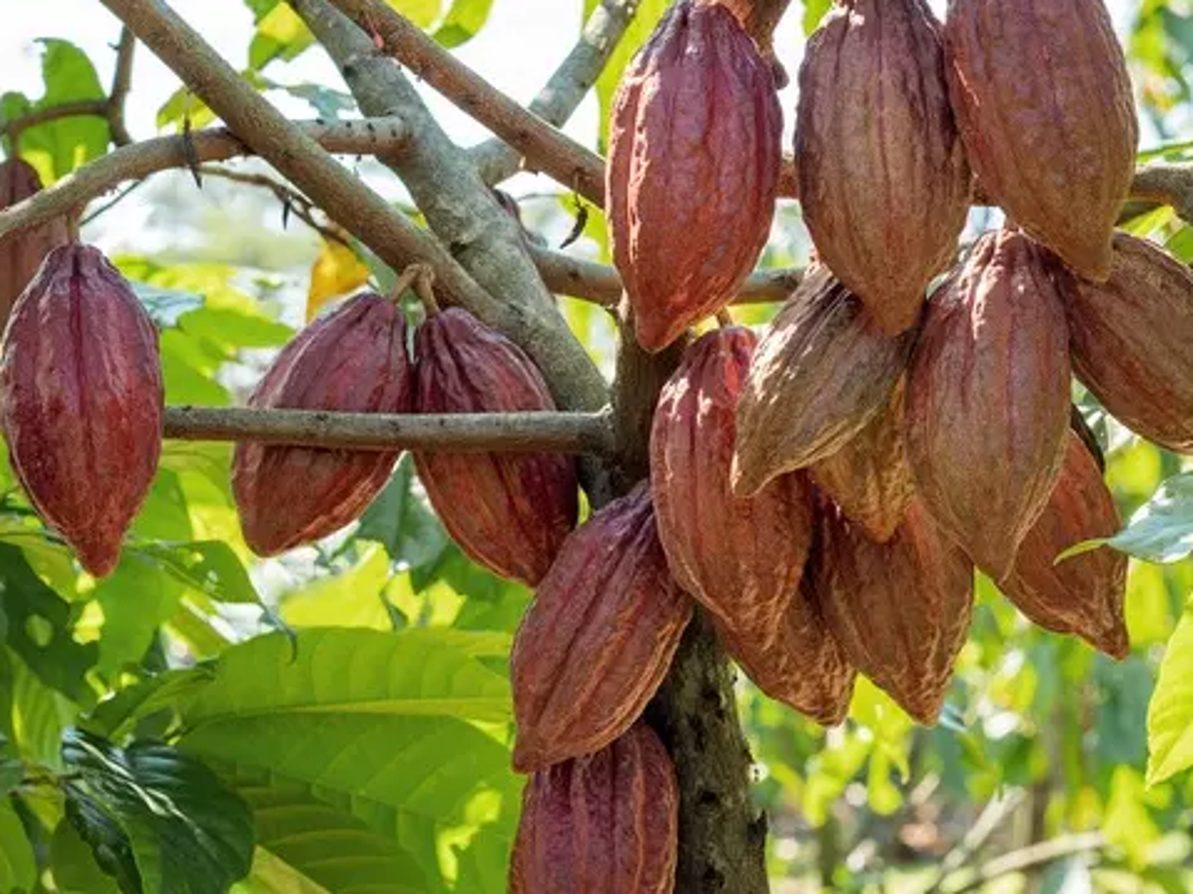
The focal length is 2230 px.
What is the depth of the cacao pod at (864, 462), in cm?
116.2
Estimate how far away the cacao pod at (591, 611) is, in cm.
125.6
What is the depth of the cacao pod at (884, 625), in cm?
122.3
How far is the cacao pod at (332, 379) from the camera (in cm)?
137.9
